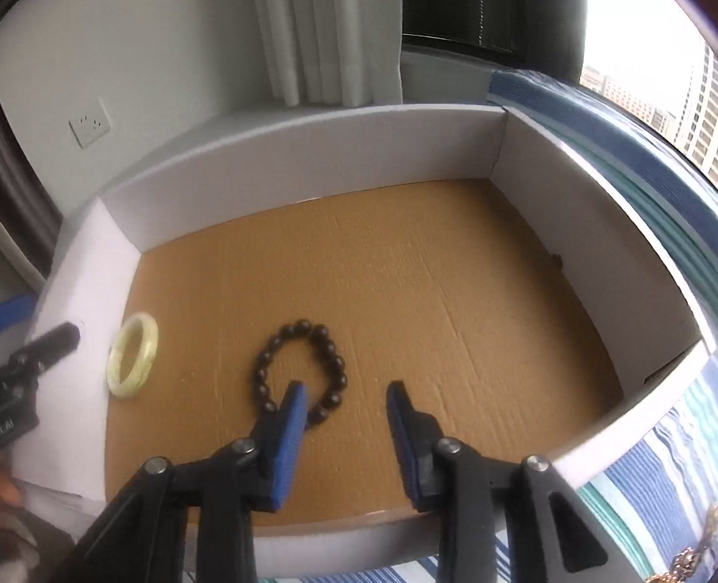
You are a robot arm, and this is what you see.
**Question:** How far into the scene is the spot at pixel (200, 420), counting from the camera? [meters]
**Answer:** Around 0.162 meters

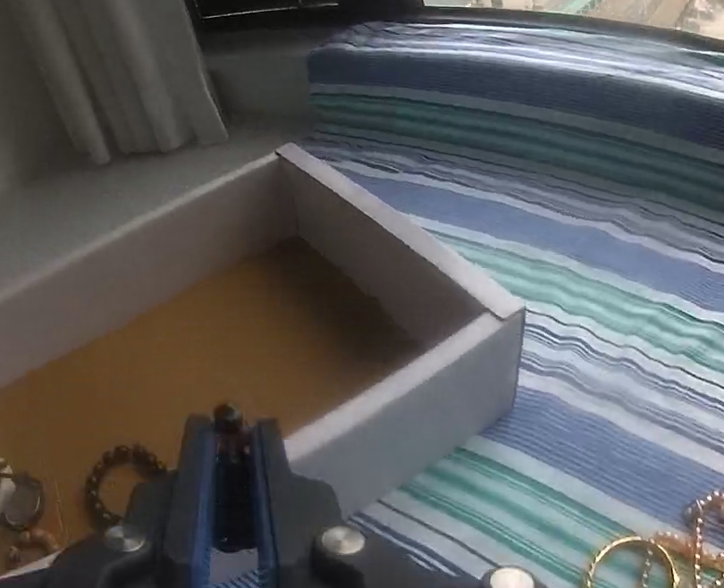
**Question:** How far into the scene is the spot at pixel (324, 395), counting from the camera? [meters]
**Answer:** Around 0.419 meters

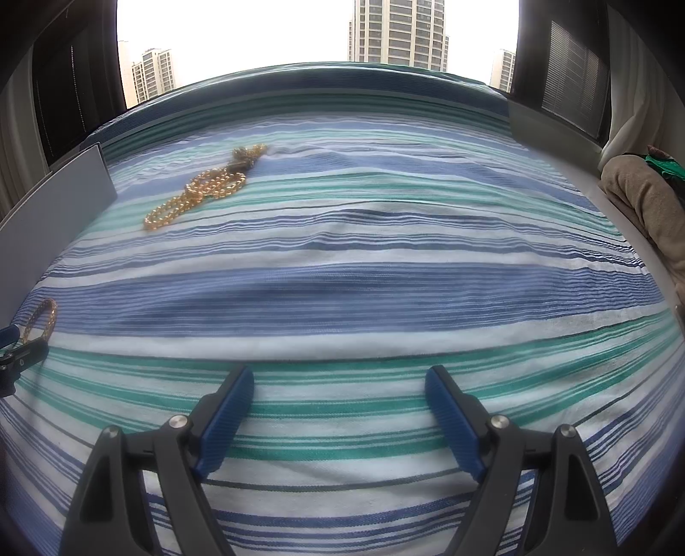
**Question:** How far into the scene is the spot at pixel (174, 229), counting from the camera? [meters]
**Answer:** Around 0.200 meters

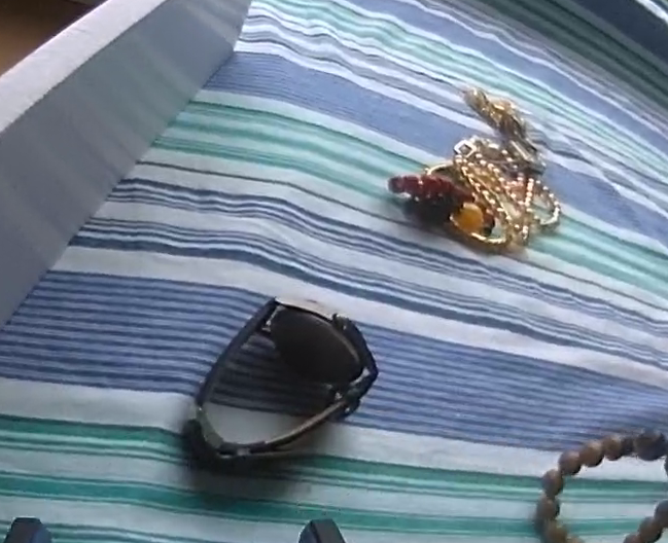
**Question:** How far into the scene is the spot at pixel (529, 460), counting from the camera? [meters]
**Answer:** Around 0.278 meters

